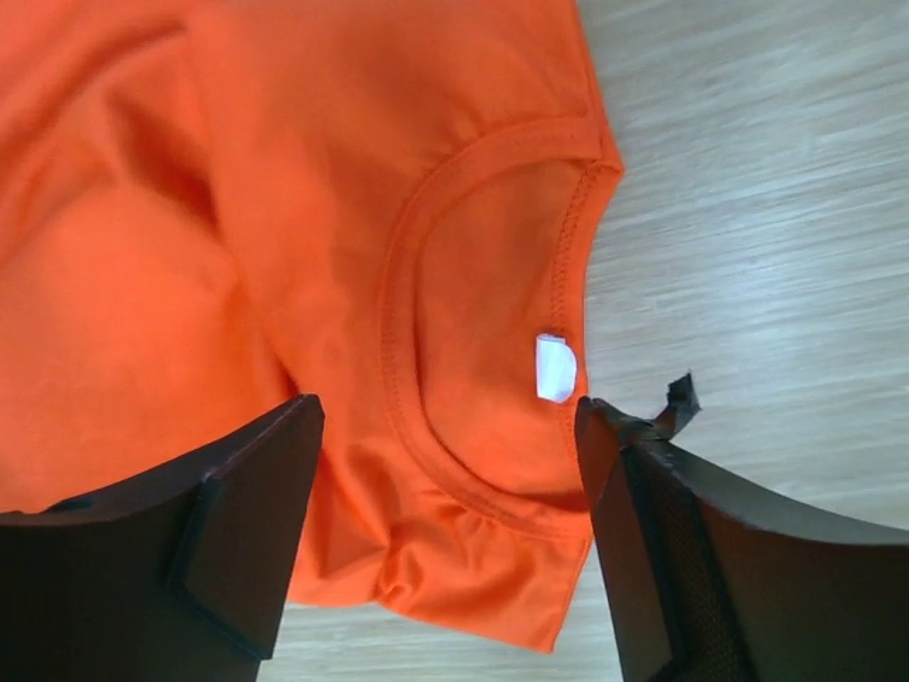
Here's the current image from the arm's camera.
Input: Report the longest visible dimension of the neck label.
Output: 2.7 cm
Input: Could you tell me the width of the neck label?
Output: 1.6 cm
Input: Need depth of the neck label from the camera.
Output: 22.3 cm
